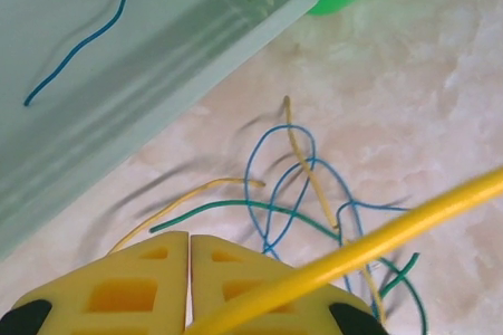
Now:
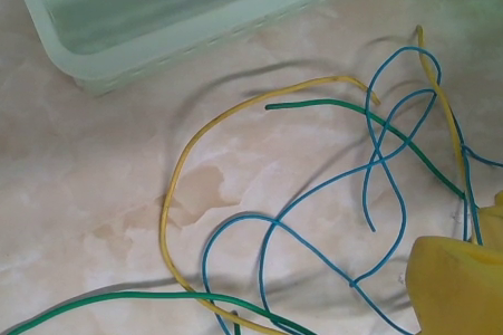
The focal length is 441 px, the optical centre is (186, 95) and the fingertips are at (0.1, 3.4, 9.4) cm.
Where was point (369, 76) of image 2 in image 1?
[245, 166]
